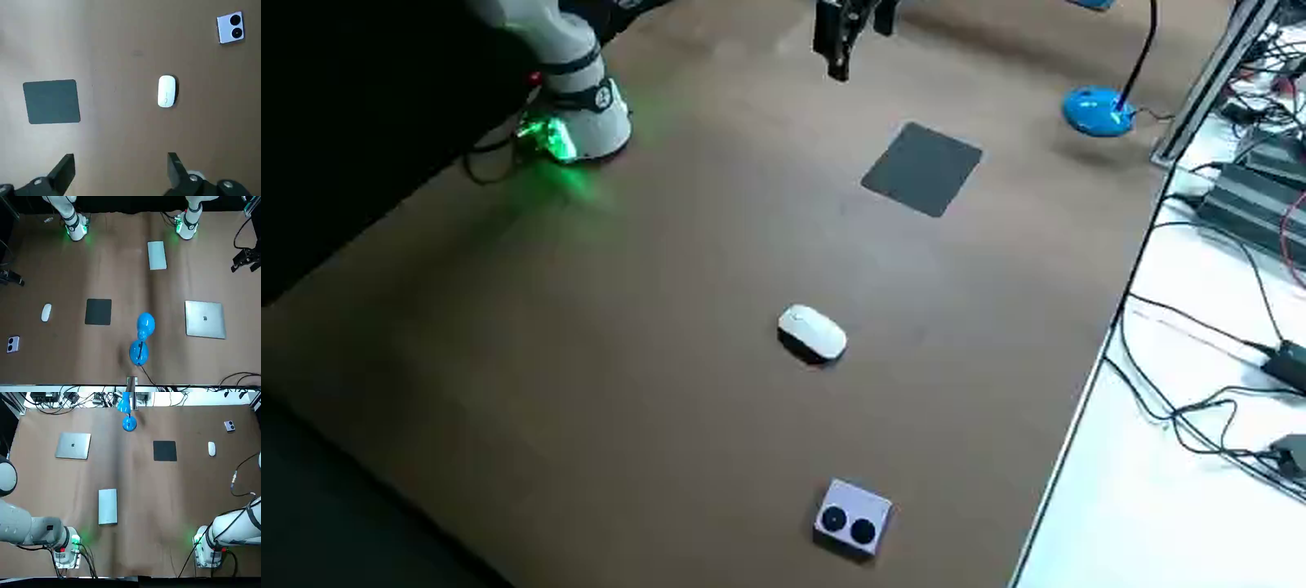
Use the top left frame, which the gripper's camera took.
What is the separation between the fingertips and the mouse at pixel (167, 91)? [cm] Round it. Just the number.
42

